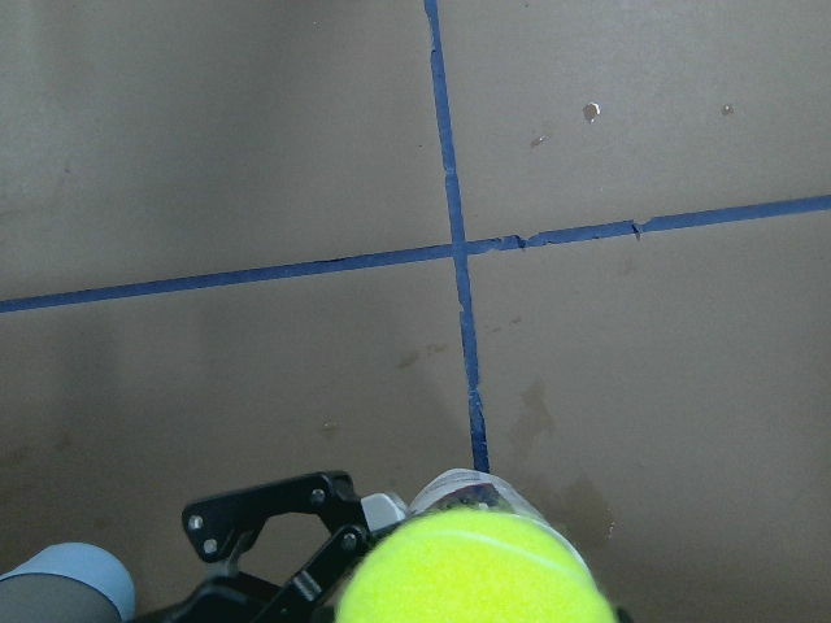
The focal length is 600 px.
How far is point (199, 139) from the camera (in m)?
0.49
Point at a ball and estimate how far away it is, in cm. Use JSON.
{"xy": [475, 571], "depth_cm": 15.9}
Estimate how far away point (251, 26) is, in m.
0.50
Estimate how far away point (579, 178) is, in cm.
44.1
